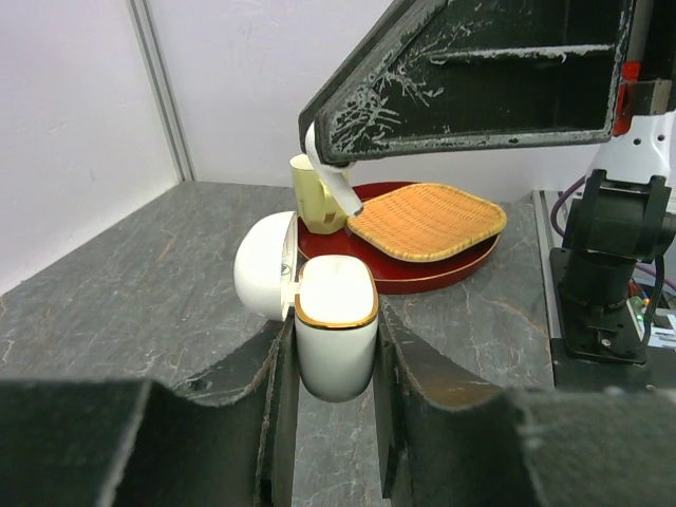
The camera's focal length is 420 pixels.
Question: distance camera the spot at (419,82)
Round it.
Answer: Roughly 11 centimeters.

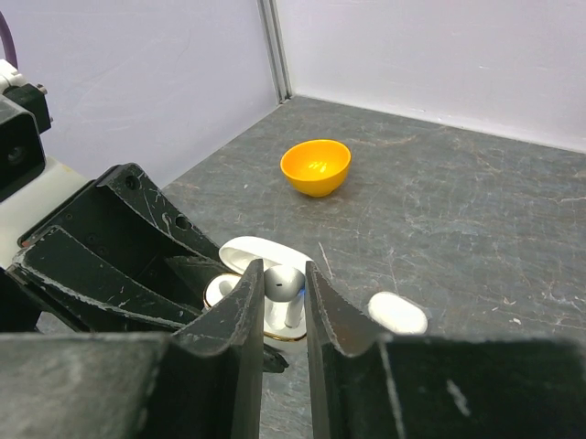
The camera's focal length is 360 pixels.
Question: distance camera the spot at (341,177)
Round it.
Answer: Roughly 55 centimeters.

